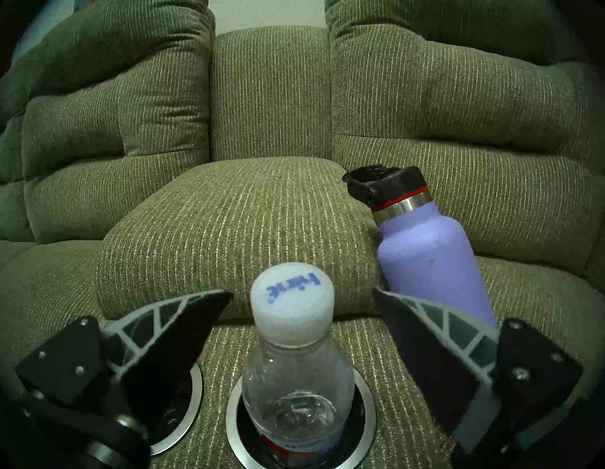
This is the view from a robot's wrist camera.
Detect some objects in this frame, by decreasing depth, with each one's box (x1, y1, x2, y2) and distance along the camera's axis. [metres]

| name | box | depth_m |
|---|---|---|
| purple water bottle | [342, 165, 497, 328] | 0.158 |
| clear plastic bottle | [242, 263, 355, 468] | 0.101 |

